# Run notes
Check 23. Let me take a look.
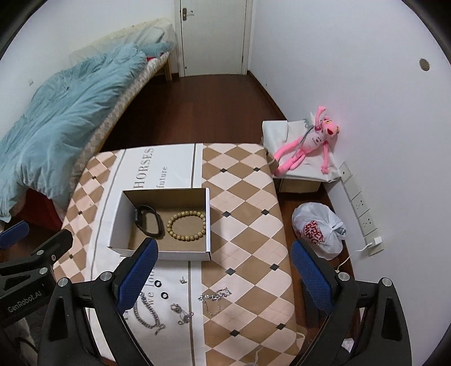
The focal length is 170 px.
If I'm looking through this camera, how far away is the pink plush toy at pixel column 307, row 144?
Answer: about 78.4 cm
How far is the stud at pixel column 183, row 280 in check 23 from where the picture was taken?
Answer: about 28.6 cm
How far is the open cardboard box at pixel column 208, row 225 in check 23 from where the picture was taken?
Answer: about 27.4 cm
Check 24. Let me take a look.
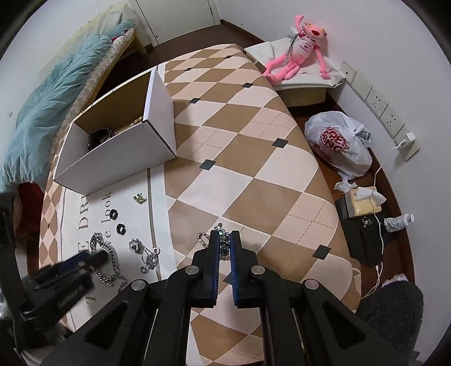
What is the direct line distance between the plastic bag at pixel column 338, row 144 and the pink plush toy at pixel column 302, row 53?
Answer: about 45.5 cm
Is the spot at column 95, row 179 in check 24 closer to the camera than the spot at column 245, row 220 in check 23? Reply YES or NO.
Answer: YES
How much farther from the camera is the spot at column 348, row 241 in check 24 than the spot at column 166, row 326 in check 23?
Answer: 25.5 cm
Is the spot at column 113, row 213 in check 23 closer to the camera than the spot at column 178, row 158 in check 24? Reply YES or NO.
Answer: NO
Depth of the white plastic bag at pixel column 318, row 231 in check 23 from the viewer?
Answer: about 61.2 cm
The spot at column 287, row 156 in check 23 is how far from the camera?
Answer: about 81.6 cm
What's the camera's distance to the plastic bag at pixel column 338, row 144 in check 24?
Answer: about 45.1 cm
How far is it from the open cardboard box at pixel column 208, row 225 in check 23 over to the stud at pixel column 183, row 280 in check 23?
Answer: about 12.0 cm
